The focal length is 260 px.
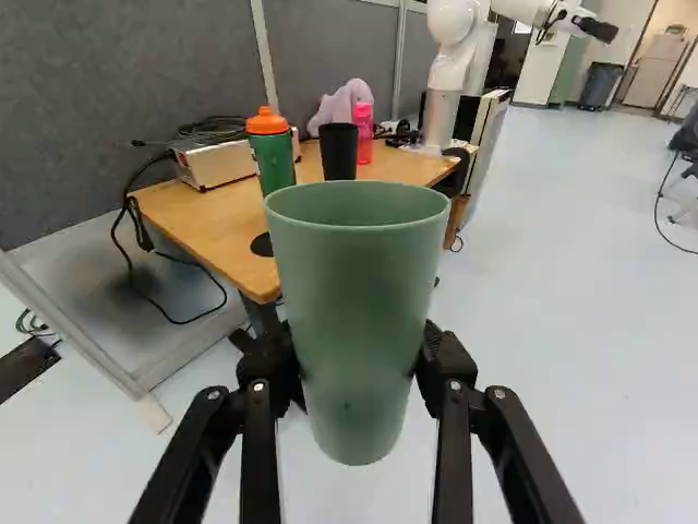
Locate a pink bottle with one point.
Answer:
(362, 133)

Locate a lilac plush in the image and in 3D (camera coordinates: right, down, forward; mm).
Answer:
(340, 106), at (-64, -603, 941)

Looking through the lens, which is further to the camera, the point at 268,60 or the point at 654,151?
the point at 654,151

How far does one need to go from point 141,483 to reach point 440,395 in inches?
39.79

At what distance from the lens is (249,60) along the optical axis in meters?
0.806

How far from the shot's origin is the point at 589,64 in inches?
209.06

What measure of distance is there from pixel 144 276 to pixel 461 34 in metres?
1.192

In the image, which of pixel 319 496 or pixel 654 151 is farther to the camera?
pixel 654 151

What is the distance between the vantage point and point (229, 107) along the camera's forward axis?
31.98 inches

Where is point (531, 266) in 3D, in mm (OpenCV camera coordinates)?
(987, -34, 1480)

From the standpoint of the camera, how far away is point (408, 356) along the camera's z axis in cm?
12.7

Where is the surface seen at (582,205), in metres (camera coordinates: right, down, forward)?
(1.828, -0.547, 2.098)

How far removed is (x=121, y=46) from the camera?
1.888 feet

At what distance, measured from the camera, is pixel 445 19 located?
705mm

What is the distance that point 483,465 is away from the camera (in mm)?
719

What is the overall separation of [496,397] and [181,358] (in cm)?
115.0

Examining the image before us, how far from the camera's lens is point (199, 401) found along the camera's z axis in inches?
4.55

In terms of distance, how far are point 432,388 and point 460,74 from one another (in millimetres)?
1010

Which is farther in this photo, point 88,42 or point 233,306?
point 233,306
